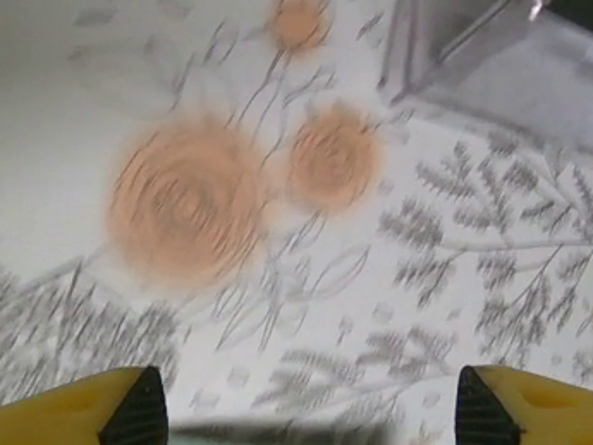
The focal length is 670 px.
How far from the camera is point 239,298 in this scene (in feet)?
0.566

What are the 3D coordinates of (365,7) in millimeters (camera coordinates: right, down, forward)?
(19, -59, 180)

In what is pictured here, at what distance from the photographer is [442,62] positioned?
19.4 cm

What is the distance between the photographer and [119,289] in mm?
155

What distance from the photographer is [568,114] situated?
0.698 ft

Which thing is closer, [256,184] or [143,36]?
[143,36]

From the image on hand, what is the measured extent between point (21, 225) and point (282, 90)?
7.0cm

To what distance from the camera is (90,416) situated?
7.8cm

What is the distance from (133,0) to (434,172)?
0.335 ft

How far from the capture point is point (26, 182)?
0.141 meters

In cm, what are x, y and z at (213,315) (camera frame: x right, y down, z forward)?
(-2.0, 2.3, 17.0)

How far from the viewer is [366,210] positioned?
190mm

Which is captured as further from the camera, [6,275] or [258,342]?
[258,342]

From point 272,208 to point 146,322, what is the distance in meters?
0.042

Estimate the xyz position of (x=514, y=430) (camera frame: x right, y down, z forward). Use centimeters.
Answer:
(2.3, 2.2, 7.4)

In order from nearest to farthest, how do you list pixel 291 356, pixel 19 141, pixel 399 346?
pixel 19 141
pixel 291 356
pixel 399 346

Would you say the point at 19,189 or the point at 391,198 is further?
the point at 391,198

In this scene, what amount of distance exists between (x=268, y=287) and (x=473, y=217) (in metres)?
0.076

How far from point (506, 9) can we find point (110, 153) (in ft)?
0.343

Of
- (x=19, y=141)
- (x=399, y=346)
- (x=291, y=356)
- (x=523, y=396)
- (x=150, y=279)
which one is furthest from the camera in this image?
(x=399, y=346)

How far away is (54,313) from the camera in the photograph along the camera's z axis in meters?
0.148

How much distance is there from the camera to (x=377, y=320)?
0.651 feet

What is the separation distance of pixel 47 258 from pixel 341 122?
3.25 inches
